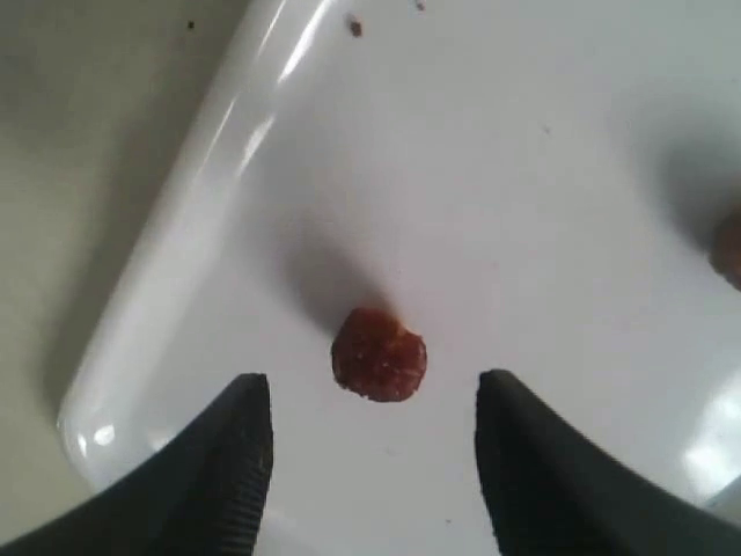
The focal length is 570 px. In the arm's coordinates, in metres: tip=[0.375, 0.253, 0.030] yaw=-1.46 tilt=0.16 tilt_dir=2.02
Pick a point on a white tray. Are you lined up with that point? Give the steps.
White tray: pixel (492, 168)
Going straight down, the gripper lands at: (388, 356)
Offset right in the picture ≈ 0.022 m
Offset up in the picture ≈ 0.043 m
Picture right, in the arm's axes = (cos(yaw), sin(yaw)) = (cos(-1.46), sin(-1.46)) = (0.111, -0.994)
Picture up, in the arm's axes = (-sin(yaw), cos(yaw)) = (0.994, 0.111)
Move = offset right · picture right + offset up · picture up = 0.022 · (0.111, -0.994) + 0.043 · (0.994, 0.111) = (0.045, -0.017) m
New position = tip + move = (0.375, 0.253) + (0.045, -0.017) = (0.420, 0.236) m
Distance to move = √(0.045² + (-0.017)²) = 0.048 m
Lined up (within 0.02 m)? 0.048 ≥ 0.02, so no
